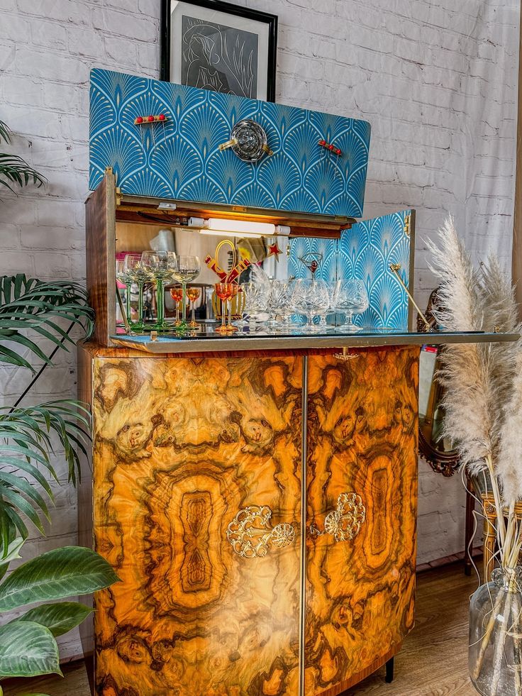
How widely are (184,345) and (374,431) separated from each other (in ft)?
2.49

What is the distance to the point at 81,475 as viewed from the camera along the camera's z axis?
5.67ft

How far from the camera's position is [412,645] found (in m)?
2.06

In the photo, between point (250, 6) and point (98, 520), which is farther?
point (250, 6)

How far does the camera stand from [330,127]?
1.78 m

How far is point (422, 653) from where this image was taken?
2.01m

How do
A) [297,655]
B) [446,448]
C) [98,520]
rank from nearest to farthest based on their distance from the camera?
[98,520] → [297,655] → [446,448]

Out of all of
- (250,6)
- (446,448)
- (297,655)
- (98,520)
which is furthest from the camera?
(446,448)

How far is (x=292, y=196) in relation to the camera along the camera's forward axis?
178 centimetres

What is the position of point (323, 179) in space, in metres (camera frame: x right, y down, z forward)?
(0.22, -0.58, 1.82)

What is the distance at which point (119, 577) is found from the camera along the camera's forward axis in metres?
1.30

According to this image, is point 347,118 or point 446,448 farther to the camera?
point 446,448

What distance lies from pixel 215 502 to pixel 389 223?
3.60 feet

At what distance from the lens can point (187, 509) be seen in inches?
53.4

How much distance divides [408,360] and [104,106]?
3.86 feet

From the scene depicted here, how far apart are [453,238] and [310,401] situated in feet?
2.74

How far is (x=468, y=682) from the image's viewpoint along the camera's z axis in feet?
6.06

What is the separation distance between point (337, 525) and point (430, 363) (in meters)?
1.19

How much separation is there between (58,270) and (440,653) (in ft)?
6.59

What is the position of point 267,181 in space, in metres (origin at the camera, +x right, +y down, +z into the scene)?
(0.02, -0.54, 1.73)

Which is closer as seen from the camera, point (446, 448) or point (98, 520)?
point (98, 520)

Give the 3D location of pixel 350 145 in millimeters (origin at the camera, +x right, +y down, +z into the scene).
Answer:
(314, -708, 1844)
